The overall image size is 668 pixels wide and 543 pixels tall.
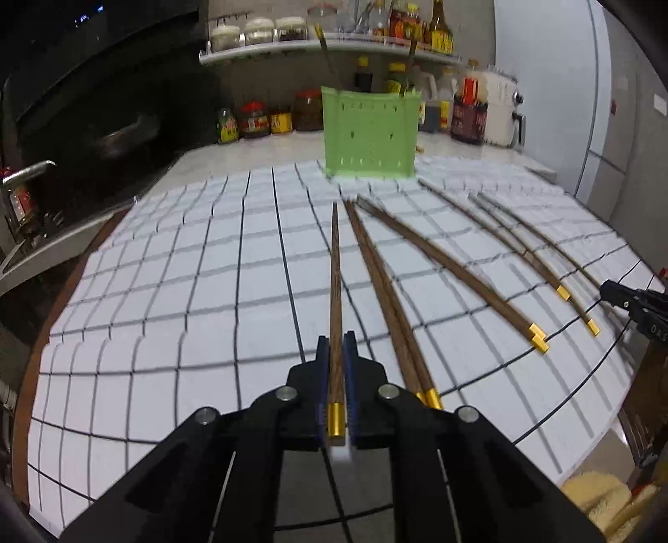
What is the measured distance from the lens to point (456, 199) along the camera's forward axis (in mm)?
299

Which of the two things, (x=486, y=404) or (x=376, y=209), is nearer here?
(x=486, y=404)

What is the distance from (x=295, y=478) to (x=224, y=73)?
0.893m

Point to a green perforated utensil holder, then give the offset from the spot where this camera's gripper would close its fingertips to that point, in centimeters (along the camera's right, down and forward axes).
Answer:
[370,134], offset (5.1, -23.8, 18.1)

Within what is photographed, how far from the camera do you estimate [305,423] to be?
0.229 ft

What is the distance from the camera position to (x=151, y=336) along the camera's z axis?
14.8 cm

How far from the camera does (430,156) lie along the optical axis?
466mm

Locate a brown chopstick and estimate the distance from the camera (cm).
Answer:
(335,284), 18.1 cm

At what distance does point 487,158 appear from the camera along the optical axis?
52.1 centimetres

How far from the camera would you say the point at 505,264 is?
20.3 cm

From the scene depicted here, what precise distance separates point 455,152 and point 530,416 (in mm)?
618

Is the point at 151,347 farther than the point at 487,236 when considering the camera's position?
No

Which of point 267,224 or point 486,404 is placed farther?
point 267,224

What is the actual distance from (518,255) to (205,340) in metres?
0.285

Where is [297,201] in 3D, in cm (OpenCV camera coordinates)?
(-4.1, -9.4, 29.0)

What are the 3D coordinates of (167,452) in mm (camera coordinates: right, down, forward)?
(-46, 47, 48)

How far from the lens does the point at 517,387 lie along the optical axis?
0.118 meters

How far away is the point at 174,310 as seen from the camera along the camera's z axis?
168 millimetres

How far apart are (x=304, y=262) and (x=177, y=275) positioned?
117mm
